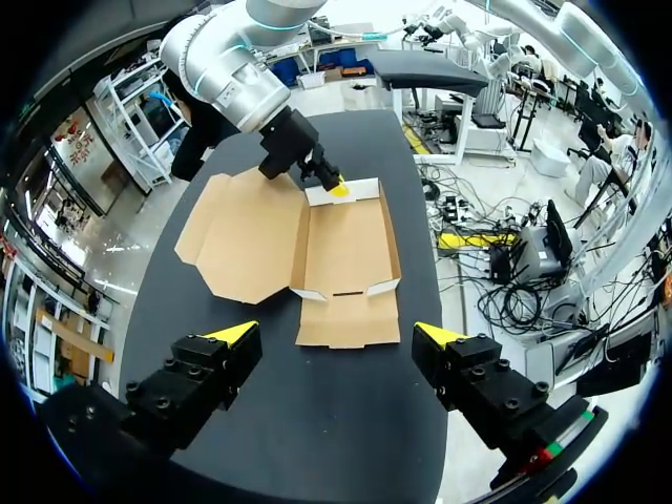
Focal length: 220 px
[INFO] deeper object, the point at column 339, row 146 vs the box near column 347, row 246: The point at column 339, row 146
[INFO] camera-to-point at column 463, row 248 distance: 106.9 cm
[INFO] dist the box near column 347, row 246 to the point at column 162, row 186: 331.6 cm
[INFO] more distant of the point at column 463, row 121 / the point at column 307, row 278: The point at column 463, row 121
[INFO] the point at column 321, row 197 z distance from camera: 41.2 cm
